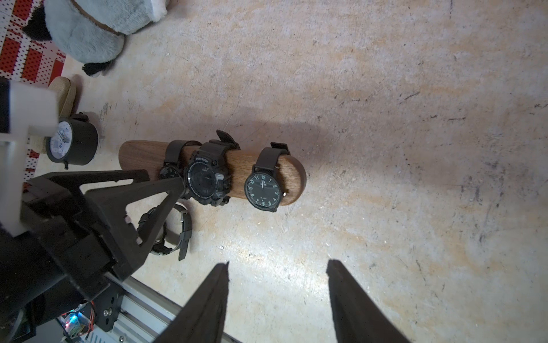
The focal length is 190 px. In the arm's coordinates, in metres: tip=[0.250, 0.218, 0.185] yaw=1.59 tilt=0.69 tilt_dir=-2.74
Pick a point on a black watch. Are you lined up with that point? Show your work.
Black watch: at (160, 249)
Spot straight below the gripper: (314, 231)
Offset right in the image ~ -0.231 m
Offset up in the image ~ -0.032 m
Image right, in the arm's axes = (cos(yaw), sin(yaw)) = (cos(1.59), sin(1.59)) = (-0.019, 1.000)
Image up, in the arm's axes = (-sin(yaw), cos(yaw)) = (-1.000, -0.019)
Move = offset right * image right + offset up * image up = -0.231 * (-0.019, 1.000) + (-0.032) * (-1.000, -0.019) = (0.036, -0.230) m
Target = tip + move = (0.250, 0.218) + (0.036, -0.230) = (0.286, -0.012) m
Distance to move = sqrt(0.036**2 + (-0.230)**2) = 0.233 m
Lined up (within 0.02 m)? 0.233 >= 0.02, so no
